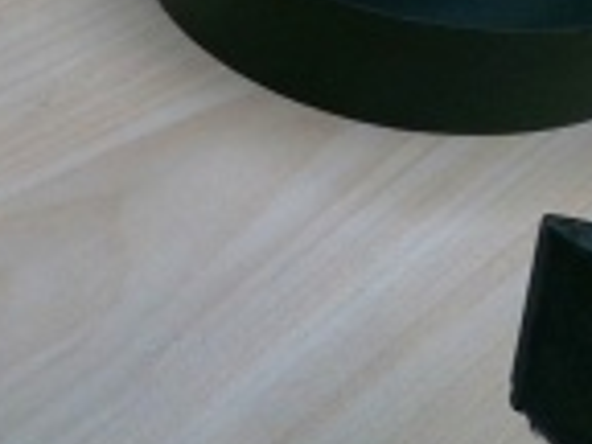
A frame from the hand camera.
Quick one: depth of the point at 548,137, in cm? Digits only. 22.1
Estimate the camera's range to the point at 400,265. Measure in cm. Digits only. 19.3
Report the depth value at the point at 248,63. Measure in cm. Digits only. 21.8
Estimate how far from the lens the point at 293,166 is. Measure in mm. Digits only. 206
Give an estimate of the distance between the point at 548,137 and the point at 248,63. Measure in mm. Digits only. 70
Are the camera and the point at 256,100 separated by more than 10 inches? No.
